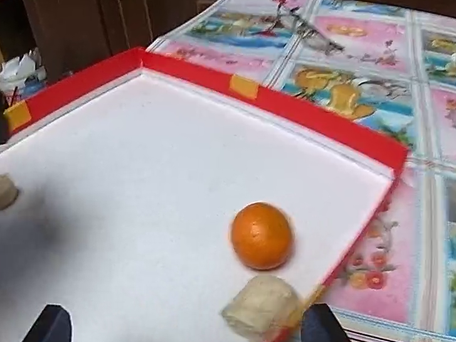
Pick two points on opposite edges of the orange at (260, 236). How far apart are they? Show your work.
Physical size: about 2.8 cm
Edge pixels: (232, 246), (290, 227)
Apparent size = sqrt((290 - 232)^2 + (246 - 227)^2) = 61 px
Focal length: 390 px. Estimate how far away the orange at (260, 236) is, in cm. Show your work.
Distance from the camera = focal length * physical size / apparent size = 390 * 2.8 / 61 = 17.9 cm
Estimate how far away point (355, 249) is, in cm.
17.2
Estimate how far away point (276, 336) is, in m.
0.13
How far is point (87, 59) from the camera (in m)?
1.40
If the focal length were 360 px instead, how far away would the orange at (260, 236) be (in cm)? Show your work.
Distance from the camera = focal length * physical size / apparent size = 360 * 2.8 / 61 = 16.5 cm
